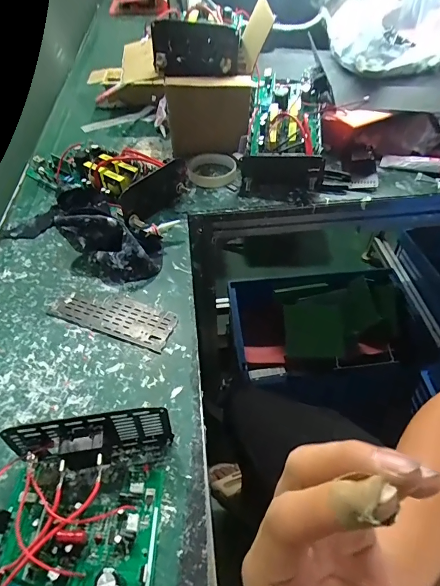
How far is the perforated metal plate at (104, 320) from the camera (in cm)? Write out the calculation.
Edge pixels: (56, 301), (168, 339)
Actual span ≈ 14.4 cm
Apparent span = √((168 - 56)² + (339 - 301)²) = 118 px
Focal length ≈ 370 px
Depth = focal length × actual span / apparent span = 370 × 14.4 / 118 = 45.2 cm
